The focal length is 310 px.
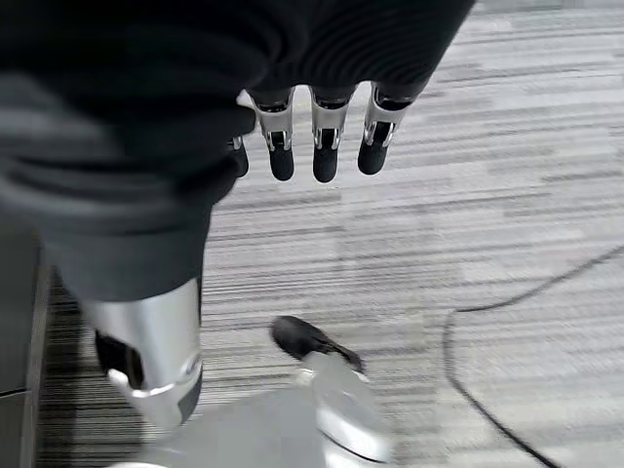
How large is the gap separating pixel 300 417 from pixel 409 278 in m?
0.394

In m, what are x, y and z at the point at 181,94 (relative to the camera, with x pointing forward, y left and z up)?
(0.055, 0.021, 0.028)

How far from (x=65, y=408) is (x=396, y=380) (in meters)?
0.612

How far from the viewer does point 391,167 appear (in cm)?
63.4

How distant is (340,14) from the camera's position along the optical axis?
0.214 feet

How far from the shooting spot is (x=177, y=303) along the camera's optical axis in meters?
0.074

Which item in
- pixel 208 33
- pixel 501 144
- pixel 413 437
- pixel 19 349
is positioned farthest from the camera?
pixel 501 144

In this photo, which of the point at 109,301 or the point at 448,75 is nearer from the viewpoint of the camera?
the point at 109,301

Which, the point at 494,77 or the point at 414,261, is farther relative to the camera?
the point at 494,77

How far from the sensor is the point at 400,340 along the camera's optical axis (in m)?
0.557

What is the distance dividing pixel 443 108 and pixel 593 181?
0.319 metres

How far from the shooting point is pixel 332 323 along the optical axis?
0.572 metres

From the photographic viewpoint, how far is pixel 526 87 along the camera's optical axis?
650 mm

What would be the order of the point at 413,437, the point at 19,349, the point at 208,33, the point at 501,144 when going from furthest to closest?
the point at 501,144
the point at 413,437
the point at 19,349
the point at 208,33

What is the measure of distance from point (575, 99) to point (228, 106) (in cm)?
86.8

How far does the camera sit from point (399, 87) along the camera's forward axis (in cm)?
9.8

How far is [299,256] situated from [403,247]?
0.201m

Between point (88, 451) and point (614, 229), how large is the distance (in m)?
1.055

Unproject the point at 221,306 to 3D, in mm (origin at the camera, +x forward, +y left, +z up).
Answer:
(602, 148, -113)

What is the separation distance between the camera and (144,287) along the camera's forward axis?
0.067 meters

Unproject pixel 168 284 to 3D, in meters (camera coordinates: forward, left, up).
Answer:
(0.071, 0.030, -0.008)

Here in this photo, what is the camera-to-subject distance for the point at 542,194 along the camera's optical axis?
1.954 feet

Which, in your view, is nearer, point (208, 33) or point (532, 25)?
point (208, 33)
